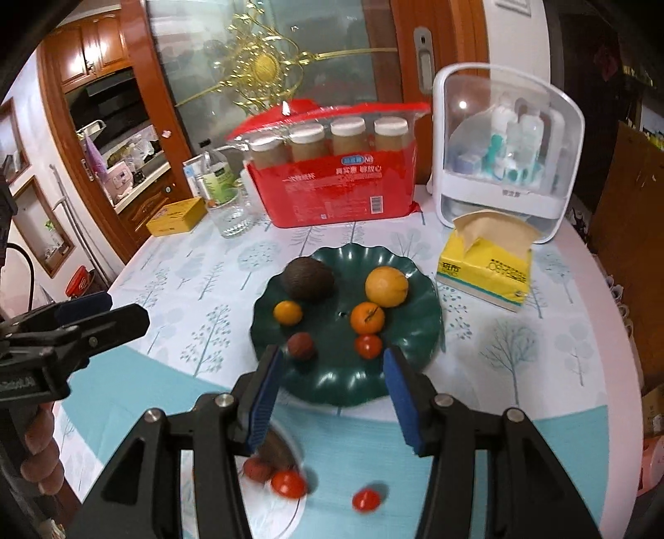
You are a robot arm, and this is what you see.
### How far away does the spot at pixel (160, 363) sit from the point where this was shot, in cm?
Somewhere near 32.4cm.

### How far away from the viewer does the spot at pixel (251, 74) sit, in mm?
It's 420mm away.

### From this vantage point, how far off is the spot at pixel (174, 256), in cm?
Somewhere near 51.7cm.

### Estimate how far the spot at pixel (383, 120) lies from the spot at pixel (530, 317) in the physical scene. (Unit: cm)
About 36.9cm.

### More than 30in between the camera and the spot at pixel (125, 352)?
No

